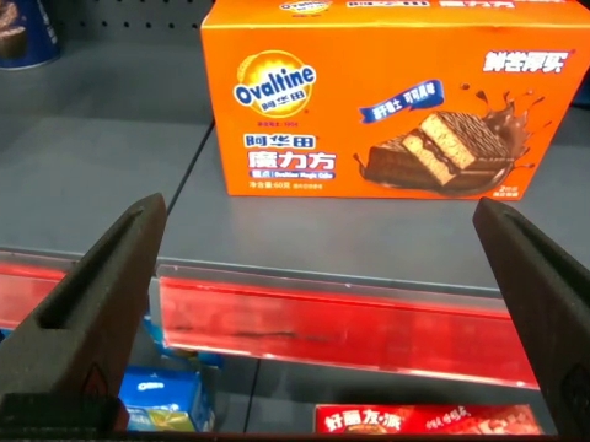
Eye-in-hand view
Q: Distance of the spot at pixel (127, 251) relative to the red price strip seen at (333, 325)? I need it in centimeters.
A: approximately 15.5 centimeters
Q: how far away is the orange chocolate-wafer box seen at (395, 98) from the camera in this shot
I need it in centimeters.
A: approximately 22.3 centimeters
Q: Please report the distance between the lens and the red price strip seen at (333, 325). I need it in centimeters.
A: approximately 22.7 centimeters
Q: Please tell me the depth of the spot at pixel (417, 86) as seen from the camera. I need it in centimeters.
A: approximately 21.8 centimeters
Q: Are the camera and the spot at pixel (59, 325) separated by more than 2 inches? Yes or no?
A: yes
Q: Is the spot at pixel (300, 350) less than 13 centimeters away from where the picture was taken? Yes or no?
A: no
